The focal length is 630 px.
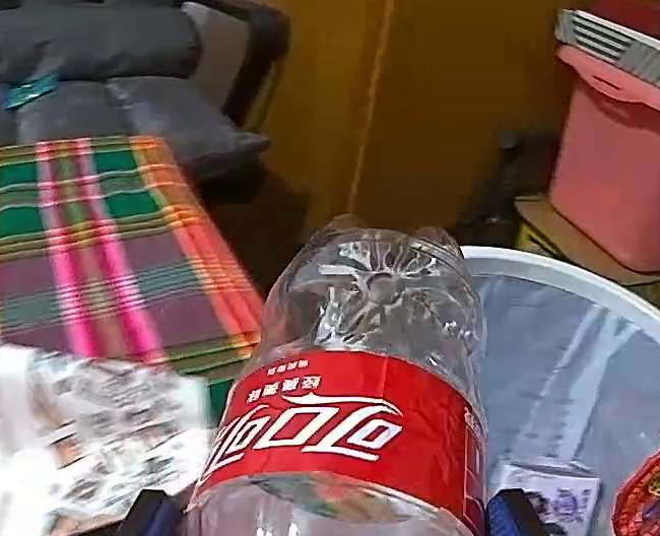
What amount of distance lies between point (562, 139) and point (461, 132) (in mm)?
126

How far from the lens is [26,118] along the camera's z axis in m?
0.631

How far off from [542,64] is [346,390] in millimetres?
674

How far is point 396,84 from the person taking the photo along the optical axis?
63.9 cm

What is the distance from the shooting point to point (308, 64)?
2.448ft

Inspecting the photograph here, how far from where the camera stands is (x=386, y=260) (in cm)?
14.9

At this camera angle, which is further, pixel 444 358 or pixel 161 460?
pixel 161 460

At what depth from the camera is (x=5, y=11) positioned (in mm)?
736

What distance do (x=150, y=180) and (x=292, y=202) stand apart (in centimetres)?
39.9

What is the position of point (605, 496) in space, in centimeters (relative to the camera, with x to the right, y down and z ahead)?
(19.6, 15.8, 39.0)

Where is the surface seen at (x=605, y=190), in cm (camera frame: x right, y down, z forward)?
(30.6, -9.2, 64.9)

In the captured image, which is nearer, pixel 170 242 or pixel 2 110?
pixel 170 242

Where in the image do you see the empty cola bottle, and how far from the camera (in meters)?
(342, 521), 0.093 meters

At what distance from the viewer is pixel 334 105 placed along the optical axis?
26.99 inches

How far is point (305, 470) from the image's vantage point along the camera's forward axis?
9.8 cm

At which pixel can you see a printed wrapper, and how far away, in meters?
(78, 439), 0.204 meters

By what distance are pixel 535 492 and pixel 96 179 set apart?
0.375 metres

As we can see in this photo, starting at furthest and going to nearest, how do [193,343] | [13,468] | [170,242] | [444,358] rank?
1. [170,242]
2. [193,343]
3. [13,468]
4. [444,358]

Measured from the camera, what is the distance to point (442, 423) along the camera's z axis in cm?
11.1
